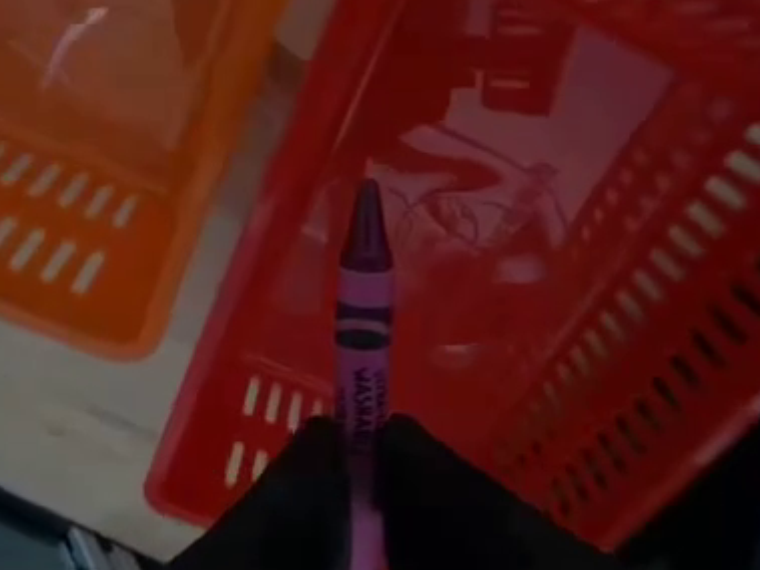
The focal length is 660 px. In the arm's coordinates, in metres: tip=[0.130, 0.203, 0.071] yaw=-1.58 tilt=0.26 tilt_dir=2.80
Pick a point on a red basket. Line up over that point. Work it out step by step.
Red basket: at (642, 139)
Going straight down, the gripper lands at: (364, 219)
Gap right in the picture ~ 0.067 m
Gap up in the picture ~ 0.025 m
Picture right, in the arm's axes = (cos(yaw), sin(yaw)) = (cos(-1.58), sin(-1.58)) = (-0.009, -1.000)
Picture up, in the arm's axes = (-sin(yaw), cos(yaw)) = (1.000, -0.009)
Move = gap right * picture right + gap up * picture up = 0.067 * (-0.009, -1.000) + 0.025 * (1.000, -0.009) = (0.024, -0.067) m
New position = tip + move = (0.130, 0.203) + (0.024, -0.067) = (0.154, 0.136) m
Distance to move = sqrt(0.024**2 + (-0.067)**2) = 0.071 m
Already lined up (within 0.02 m)? 0.071 >= 0.02, so no
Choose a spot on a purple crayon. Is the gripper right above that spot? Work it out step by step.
Purple crayon: at (361, 328)
Going straight down, the gripper lands at: (364, 219)
Gap right in the picture ~ -0.001 m
Gap up in the picture ~ 0.023 m (measured in the arm's xy plane; from this camera angle, the point appears below the landing spot)
Picture right, in the arm's axes = (cos(yaw), sin(yaw)) = (cos(-1.58), sin(-1.58)) = (-0.009, -1.000)
Picture up, in the arm's axes = (-sin(yaw), cos(yaw)) = (1.000, -0.009)
Move = gap right * picture right + gap up * picture up = -0.001 * (-0.009, -1.000) + 0.023 * (1.000, -0.009) = (0.023, 0.001) m
New position = tip + move = (0.130, 0.203) + (0.023, 0.001) = (0.153, 0.204) m
Distance to move = sqrt(0.023**2 + 0.001**2) = 0.023 m
Lined up (within 0.02 m)? 0.023 >= 0.02, so no
